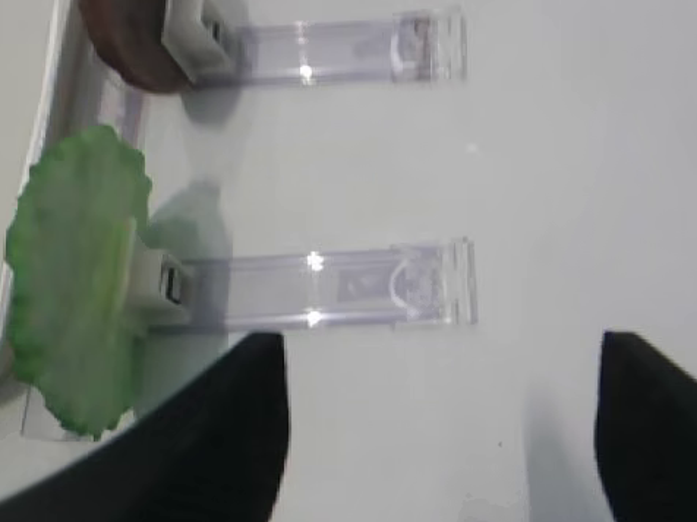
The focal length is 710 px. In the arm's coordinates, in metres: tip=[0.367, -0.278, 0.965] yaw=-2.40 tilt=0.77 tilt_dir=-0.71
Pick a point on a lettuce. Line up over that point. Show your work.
Lettuce: at (73, 271)
Where the gripper would land: (487, 462)
Offset right in the picture ≈ -0.143 m
Offset up in the picture ≈ 0.060 m
Picture right, in the arm's axes = (cos(yaw), sin(yaw)) = (cos(-2.40), sin(-2.40)) = (-0.737, -0.675)
Picture up, in the arm's axes = (-sin(yaw), cos(yaw)) = (0.675, -0.737)
Move = offset right × picture right + offset up × picture up = -0.143 × (-0.737, -0.675) + 0.060 × (0.675, -0.737) = (0.146, 0.052) m
Target = tip + move = (0.367, -0.278) + (0.146, 0.052) = (0.513, -0.226) m
Distance to move = √(0.146² + 0.052²) = 0.155 m
Lined up already (within 0.02 m)? 0.155 ≥ 0.02, so no
